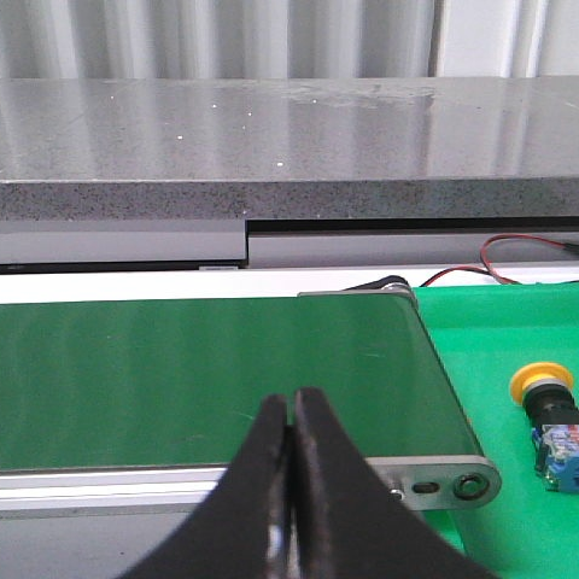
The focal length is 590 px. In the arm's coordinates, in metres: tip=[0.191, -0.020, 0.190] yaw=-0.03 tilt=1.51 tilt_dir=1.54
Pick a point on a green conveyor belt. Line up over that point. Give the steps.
Green conveyor belt: at (147, 380)
Where the gripper would land: below the picture
Offset right in the picture ≈ -0.079 m
Offset up in the picture ≈ 0.168 m
Picture right, in the arm's axes = (cos(yaw), sin(yaw)) = (cos(-0.03), sin(-0.03)) = (1.000, -0.030)
Picture up, in the arm's axes = (-sin(yaw), cos(yaw)) = (0.030, 1.000)
Move = offset right · picture right + offset up · picture up = -0.079 · (1.000, -0.030) + 0.168 · (0.030, 1.000) = (-0.074, 0.170) m
Goal = tip + move = (0.191, -0.020) + (-0.074, 0.170) = (0.117, 0.150) m
Distance to move = √((-0.074)² + 0.170²) = 0.185 m
Lined up already (within 0.02 m)? 0.185 ≥ 0.02, so no
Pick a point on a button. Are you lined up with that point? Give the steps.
Button: at (562, 427)
Where the gripper would land: below the picture
Offset right in the picture ≈ 0.145 m
Offset up in the picture ≈ 0.174 m
Picture right, in the arm's axes = (cos(yaw), sin(yaw)) = (cos(-0.03), sin(-0.03)) = (1.000, -0.030)
Picture up, in the arm's axes = (-sin(yaw), cos(yaw)) = (0.030, 1.000)
Move = offset right · picture right + offset up · picture up = 0.145 · (1.000, -0.030) + 0.174 · (0.030, 1.000) = (0.150, 0.170) m
Goal = tip + move = (0.191, -0.020) + (0.150, 0.170) = (0.341, 0.150) m
Distance to move = √(0.150² + 0.170²) = 0.227 m
Lined up (within 0.02 m)? 0.227 ≥ 0.02, so no
